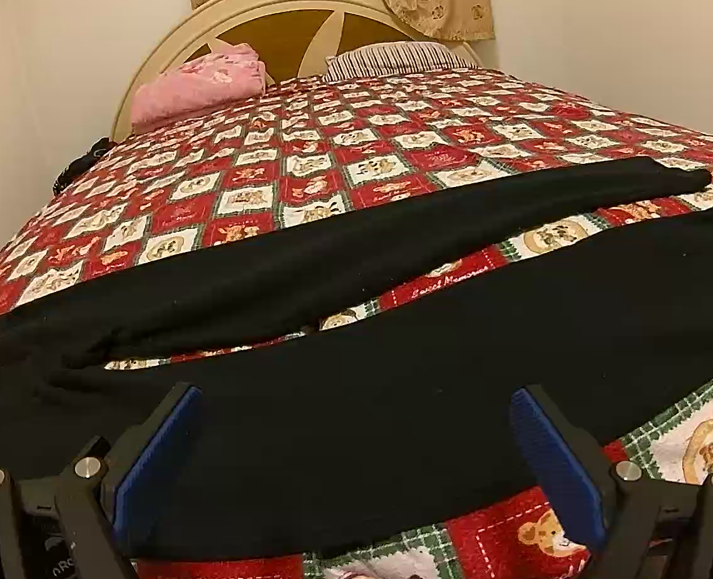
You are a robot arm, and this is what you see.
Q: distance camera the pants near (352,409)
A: 7.8 inches
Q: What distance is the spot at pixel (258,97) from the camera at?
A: 52.1 inches
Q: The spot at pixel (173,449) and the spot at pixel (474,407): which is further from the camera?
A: The spot at pixel (474,407)
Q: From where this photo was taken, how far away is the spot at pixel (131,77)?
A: 58.5 inches
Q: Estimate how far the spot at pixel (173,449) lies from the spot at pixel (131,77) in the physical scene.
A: 82.3 inches
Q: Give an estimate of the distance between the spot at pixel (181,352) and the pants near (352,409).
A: 5.9 inches
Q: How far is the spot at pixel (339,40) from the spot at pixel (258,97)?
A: 22.5 inches
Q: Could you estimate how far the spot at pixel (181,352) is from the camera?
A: 10.6 inches
